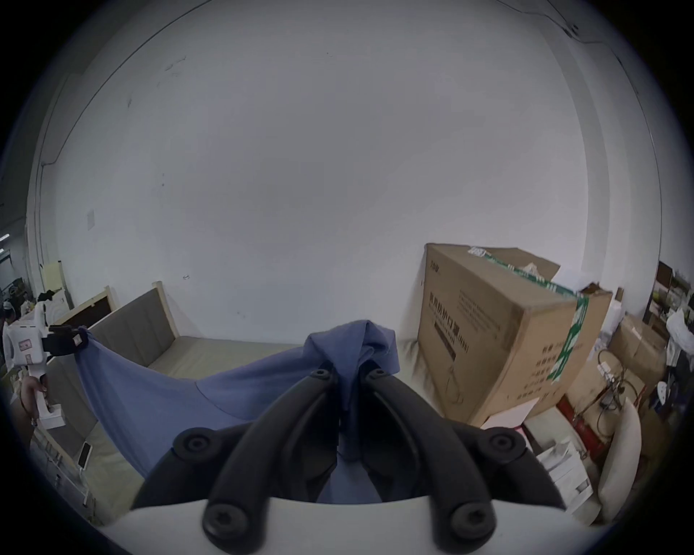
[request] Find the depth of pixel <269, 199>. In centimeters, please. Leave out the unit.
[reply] 79.4
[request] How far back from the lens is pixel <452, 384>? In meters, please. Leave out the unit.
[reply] 0.585
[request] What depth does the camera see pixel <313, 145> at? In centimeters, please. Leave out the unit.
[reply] 71.6
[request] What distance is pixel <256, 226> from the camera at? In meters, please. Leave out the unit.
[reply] 0.832
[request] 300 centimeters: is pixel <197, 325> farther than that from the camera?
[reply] No
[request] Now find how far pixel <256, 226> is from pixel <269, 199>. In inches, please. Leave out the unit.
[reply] 5.1
